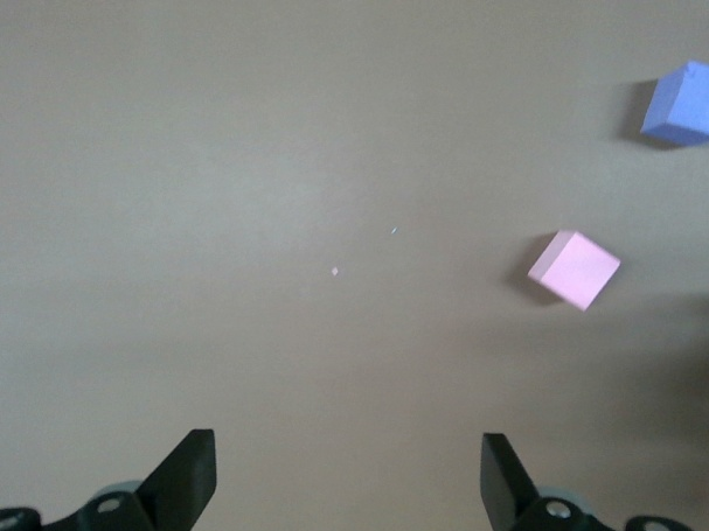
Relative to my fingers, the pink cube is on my right.
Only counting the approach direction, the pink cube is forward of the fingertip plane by 32.7 cm.
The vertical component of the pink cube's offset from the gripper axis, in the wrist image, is 5.2 cm up.
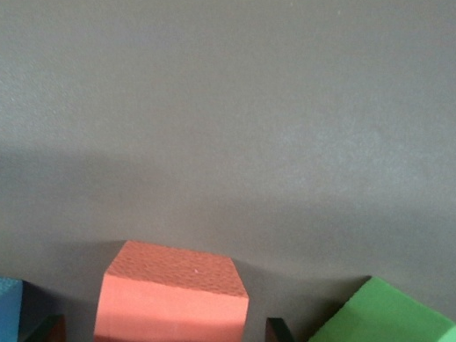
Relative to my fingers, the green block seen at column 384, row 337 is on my right.
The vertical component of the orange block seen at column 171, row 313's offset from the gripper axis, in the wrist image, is 2.2 cm up.
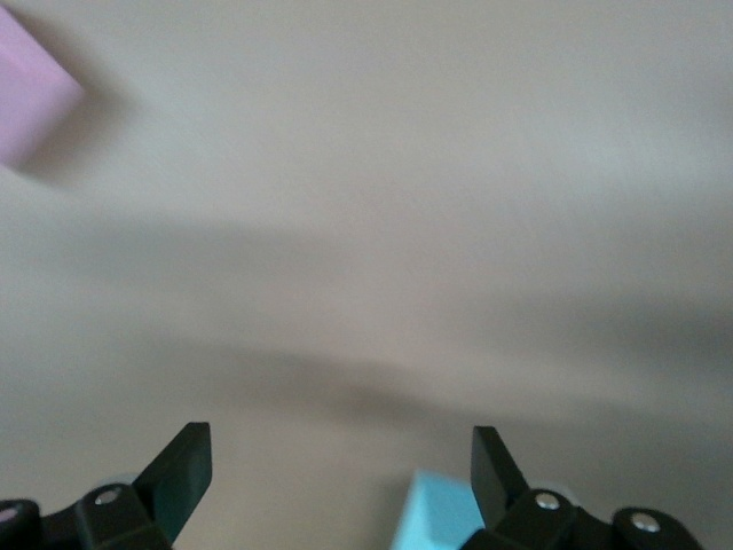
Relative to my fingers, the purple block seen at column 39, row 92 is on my left.
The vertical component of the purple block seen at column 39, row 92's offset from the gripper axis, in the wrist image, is 15.0 cm up.
